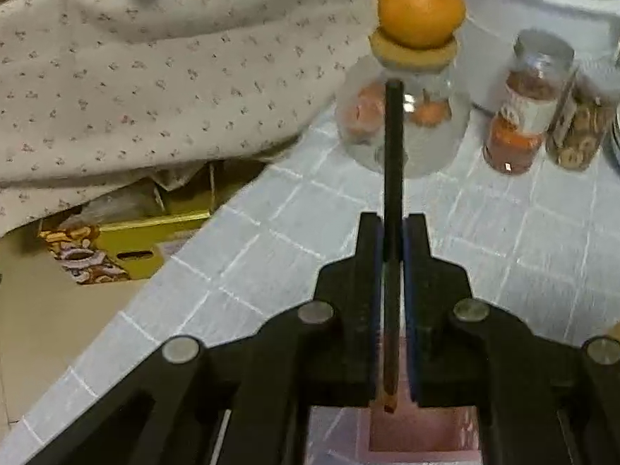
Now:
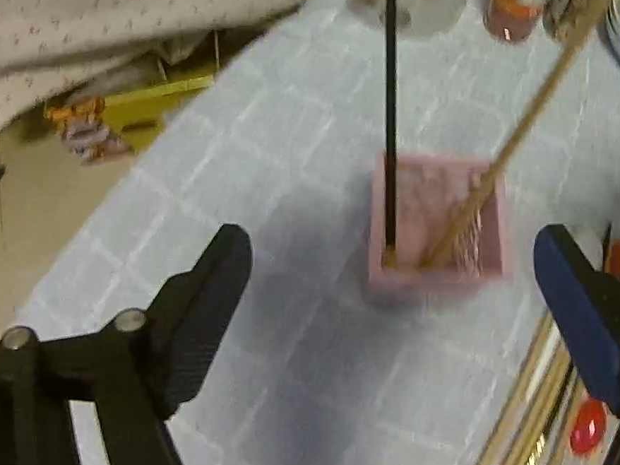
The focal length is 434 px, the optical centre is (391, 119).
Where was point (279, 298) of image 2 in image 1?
hidden
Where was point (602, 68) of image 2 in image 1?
[609, 190]
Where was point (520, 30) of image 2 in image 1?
[521, 161]
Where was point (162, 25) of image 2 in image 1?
[156, 154]
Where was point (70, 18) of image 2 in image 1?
[63, 140]
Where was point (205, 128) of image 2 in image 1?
[193, 275]
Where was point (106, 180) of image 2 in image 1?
[102, 302]
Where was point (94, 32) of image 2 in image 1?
[87, 157]
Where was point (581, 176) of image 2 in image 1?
[590, 310]
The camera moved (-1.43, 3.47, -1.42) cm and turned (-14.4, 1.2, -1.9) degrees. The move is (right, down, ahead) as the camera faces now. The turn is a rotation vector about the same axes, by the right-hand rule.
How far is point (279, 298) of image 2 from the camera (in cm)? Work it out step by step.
Same point in image 1: hidden, so can't triangulate
Depth by eye ~ 28.2 cm
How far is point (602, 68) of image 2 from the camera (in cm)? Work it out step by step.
Same point in image 1: (609, 190)
Lens distortion: too large to triangulate
Depth by eye ~ 47.3 cm
